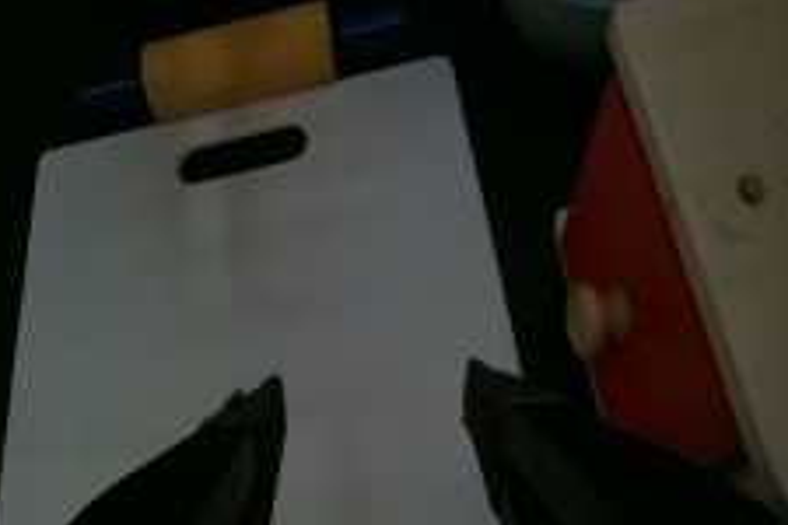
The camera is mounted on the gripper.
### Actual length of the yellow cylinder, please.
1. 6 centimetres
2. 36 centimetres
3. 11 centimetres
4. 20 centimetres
3. 11 centimetres

